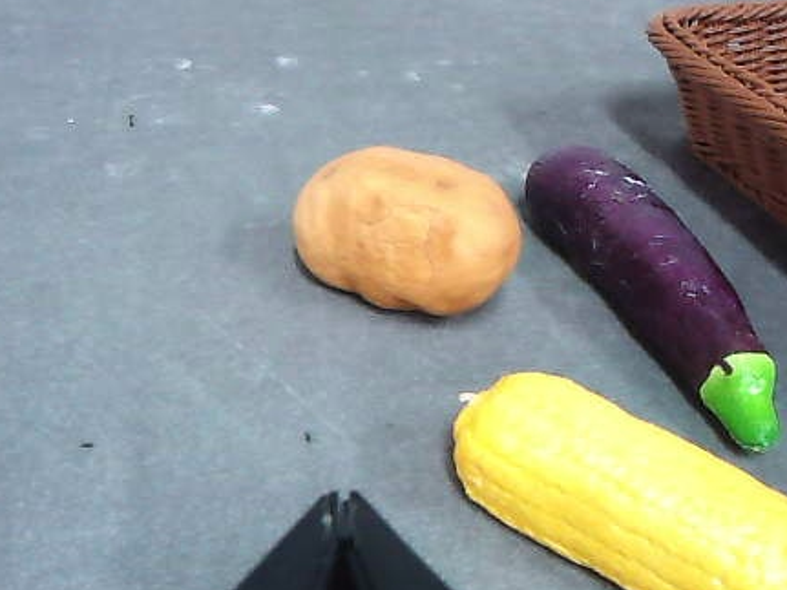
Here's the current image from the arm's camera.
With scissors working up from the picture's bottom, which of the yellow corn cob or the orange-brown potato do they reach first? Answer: the yellow corn cob
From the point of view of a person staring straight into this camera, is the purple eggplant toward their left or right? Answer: left
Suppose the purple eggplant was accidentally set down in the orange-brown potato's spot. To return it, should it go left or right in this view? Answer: right
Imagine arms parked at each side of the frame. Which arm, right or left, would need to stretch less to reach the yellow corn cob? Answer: right
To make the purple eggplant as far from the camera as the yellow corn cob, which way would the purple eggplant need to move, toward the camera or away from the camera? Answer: toward the camera
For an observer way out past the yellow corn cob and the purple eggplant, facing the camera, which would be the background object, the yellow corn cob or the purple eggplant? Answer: the yellow corn cob
